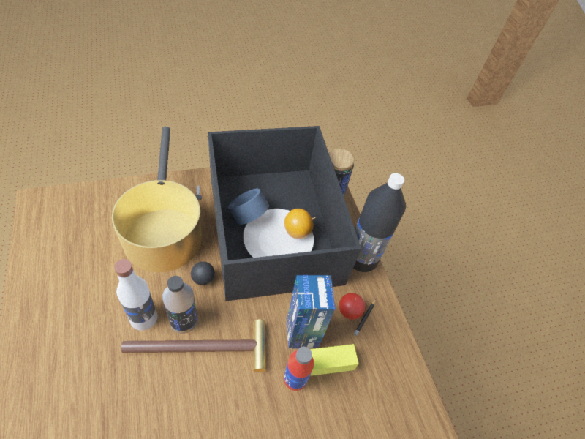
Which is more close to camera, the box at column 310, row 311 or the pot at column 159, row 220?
box
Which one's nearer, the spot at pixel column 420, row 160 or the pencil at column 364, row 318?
pencil at column 364, row 318
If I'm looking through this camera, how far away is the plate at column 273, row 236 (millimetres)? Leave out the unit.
1148
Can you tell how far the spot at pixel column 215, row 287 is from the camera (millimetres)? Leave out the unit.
1051
